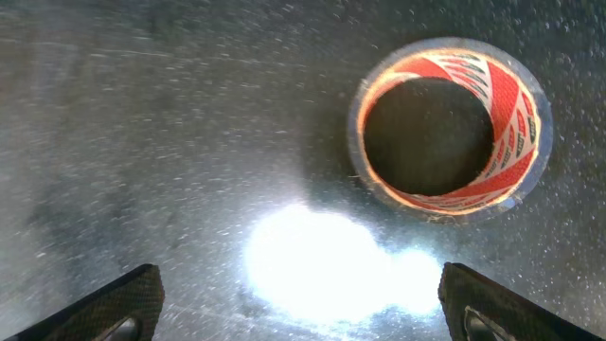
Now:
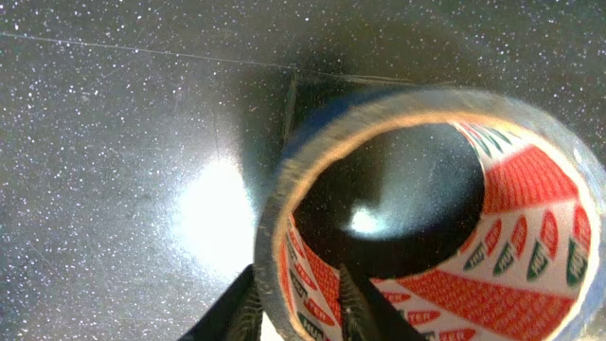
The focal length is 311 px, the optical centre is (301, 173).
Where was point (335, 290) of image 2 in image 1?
on the gripper
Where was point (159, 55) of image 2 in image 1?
[301, 69]
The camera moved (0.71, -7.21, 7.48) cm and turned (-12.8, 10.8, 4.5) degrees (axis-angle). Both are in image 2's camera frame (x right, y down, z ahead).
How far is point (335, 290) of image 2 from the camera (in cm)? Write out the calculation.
In image 1: it moves with the camera, so can't triangulate
Depth ≈ 7.9 cm
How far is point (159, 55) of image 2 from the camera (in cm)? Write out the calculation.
In image 1: (301, 69)
Lens distortion: small
With the camera's turn undone = (301, 69) rotated by (12.8, -10.8, -4.5) degrees = (226, -17)
Disparity in y = -17 - 55 = -72 px
Pixels from centre = -17 - 173 = -190 px
Depth = (focal length × move down - pixels from centre × move ahead) / disparity = (311 × (-7.21) - (-190) × 7.48) / (-72) = (-2242.31 - (-1421.2)) / (-72) = -821.11 / (-72) = 11.4 cm
